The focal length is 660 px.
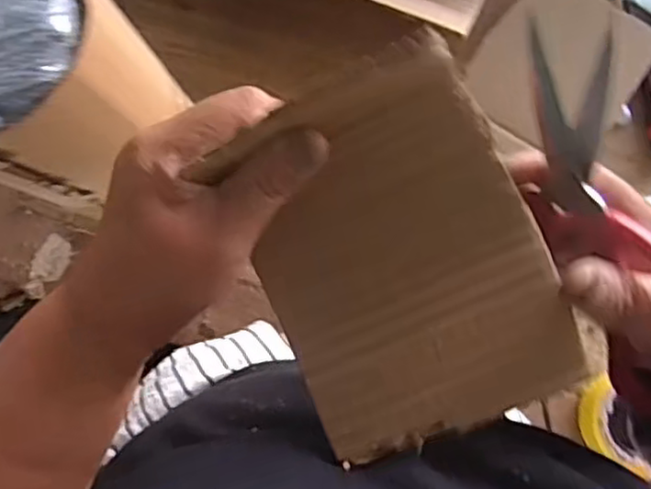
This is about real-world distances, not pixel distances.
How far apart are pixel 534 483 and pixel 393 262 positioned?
0.101m

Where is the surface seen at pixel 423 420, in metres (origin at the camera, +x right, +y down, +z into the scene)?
(0.041, 0.071, 0.276)

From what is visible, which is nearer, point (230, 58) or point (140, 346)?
point (140, 346)

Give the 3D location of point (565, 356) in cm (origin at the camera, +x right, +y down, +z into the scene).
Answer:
(9.6, 4.4, 26.6)

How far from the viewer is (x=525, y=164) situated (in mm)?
296

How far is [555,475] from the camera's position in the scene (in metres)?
0.266

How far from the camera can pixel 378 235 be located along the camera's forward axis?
0.280 metres

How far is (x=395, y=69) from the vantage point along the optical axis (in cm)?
23.4

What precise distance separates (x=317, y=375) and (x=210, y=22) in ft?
2.038

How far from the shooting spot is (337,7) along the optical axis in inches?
32.45

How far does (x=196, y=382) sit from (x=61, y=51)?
23.0cm

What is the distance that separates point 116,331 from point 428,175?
142 millimetres

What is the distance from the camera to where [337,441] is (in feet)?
0.922

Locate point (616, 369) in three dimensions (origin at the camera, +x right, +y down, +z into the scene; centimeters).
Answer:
(13.8, 5.8, 31.4)

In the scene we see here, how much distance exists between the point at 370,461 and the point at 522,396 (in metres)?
0.068

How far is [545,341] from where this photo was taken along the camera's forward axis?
10.49 inches

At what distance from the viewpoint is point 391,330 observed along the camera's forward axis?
0.282 m

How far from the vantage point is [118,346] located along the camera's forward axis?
0.271m

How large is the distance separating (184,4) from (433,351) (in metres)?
0.652
